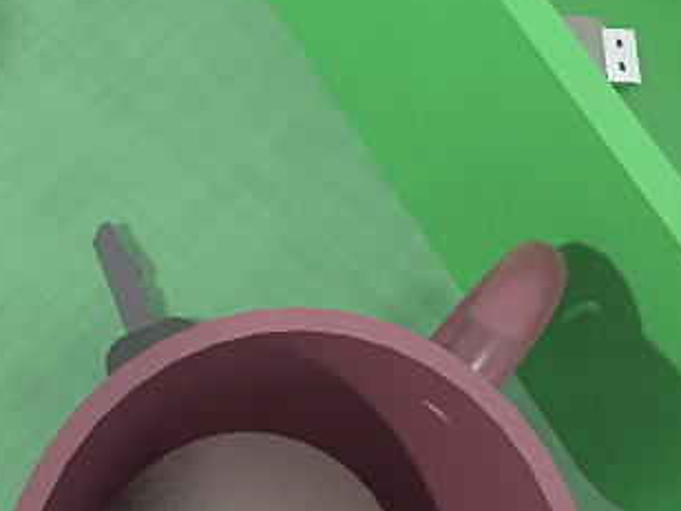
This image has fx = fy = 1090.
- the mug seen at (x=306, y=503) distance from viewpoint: 22.2cm
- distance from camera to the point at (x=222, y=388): 17.0cm
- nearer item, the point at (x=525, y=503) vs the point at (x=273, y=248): The point at (x=525, y=503)
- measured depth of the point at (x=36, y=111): 24.1cm
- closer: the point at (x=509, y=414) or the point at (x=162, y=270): The point at (x=509, y=414)
